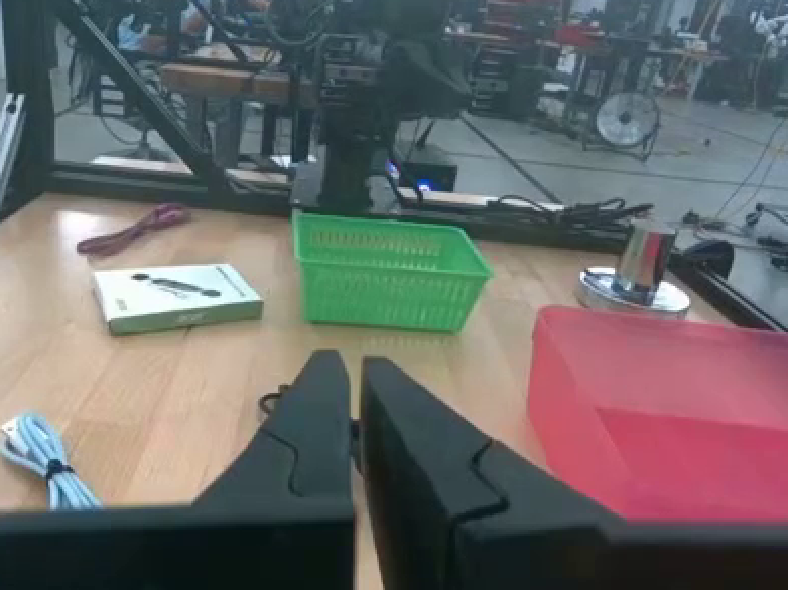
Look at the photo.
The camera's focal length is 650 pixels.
Input: Find the distance between the pink bin @ (x=710, y=423) and the camera. [cm] Tell me briefly.
Output: It's roughly 43.8 cm from the lens.
Input: Which way is the pink bin @ (x=710, y=423) from the gripper, left or right? Tell me briefly.
Output: Right, as far as I can tell.
Input: As the gripper's camera sees it, which way, up or down, to aim at the pink bin @ (x=710, y=423)? Tell me briefly.
Output: Direction: down.
